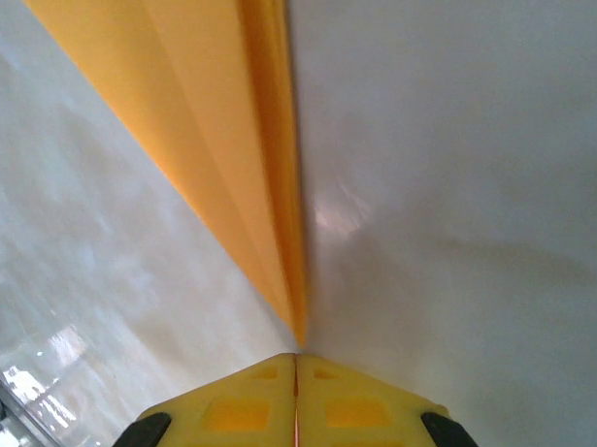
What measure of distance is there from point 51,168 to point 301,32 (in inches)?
4.11

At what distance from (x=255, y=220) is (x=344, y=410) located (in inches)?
1.65

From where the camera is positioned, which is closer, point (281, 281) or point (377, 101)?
point (377, 101)

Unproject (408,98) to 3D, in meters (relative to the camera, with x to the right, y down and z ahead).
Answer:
(0.017, -0.020, 0.060)

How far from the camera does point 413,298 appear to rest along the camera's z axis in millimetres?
72

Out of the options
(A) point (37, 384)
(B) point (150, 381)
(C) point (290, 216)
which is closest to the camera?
(C) point (290, 216)

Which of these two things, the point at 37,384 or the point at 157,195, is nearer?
the point at 157,195

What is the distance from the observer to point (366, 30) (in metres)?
0.060

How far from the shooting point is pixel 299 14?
6.4 cm

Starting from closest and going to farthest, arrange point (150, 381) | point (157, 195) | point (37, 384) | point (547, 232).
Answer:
point (547, 232) < point (157, 195) < point (150, 381) < point (37, 384)

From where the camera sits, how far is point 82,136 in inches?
4.34

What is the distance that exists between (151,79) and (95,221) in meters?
0.059

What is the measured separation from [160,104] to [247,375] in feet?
0.207

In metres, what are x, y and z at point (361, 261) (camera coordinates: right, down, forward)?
(0.012, 0.007, 0.075)

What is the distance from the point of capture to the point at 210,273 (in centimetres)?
10.1

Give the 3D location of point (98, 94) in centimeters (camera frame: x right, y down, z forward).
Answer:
(-5.3, -3.4, 10.0)

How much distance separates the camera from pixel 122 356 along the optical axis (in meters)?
0.148

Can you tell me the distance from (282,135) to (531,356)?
5.8 centimetres

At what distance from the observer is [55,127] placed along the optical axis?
0.116 m

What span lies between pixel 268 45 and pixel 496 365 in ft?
0.229

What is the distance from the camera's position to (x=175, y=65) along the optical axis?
0.265 feet

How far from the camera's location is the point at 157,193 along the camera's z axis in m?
0.101

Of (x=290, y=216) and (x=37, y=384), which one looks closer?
(x=290, y=216)
